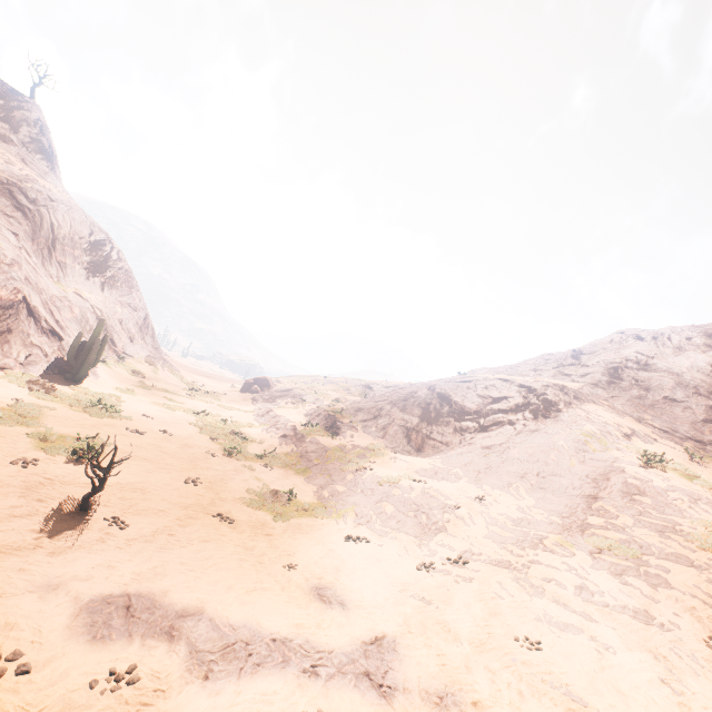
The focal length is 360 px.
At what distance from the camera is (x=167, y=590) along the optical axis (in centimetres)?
705

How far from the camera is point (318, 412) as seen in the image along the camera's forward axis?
2883 centimetres

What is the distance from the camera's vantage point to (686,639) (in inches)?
275

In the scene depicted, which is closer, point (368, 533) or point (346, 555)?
point (346, 555)

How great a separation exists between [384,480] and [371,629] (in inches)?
361

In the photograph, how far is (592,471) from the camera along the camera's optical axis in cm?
1527

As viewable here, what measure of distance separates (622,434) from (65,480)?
24.6m

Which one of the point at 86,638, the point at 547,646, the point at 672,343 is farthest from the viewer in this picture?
the point at 672,343

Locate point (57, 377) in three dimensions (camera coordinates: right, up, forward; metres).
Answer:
(-16.98, -1.23, 20.23)

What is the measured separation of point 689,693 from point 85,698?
9.13 m

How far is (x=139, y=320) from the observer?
124 feet

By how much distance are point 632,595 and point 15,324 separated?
2732 cm

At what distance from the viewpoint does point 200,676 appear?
5.21m

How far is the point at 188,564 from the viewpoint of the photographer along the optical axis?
812cm

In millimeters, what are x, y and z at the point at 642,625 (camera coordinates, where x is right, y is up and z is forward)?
(5859, -5518, 7281)

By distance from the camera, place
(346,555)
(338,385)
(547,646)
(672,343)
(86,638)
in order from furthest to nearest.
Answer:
1. (338,385)
2. (672,343)
3. (346,555)
4. (547,646)
5. (86,638)

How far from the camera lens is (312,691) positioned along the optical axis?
17.4ft

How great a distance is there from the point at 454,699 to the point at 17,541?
8.56 m

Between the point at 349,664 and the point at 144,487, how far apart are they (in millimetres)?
8622

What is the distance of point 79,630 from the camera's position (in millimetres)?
5559

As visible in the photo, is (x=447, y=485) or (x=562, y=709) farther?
(x=447, y=485)

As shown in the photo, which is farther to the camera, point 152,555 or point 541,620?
point 152,555

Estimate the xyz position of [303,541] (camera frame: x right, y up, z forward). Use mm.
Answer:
(-1633, -5723, 11000)
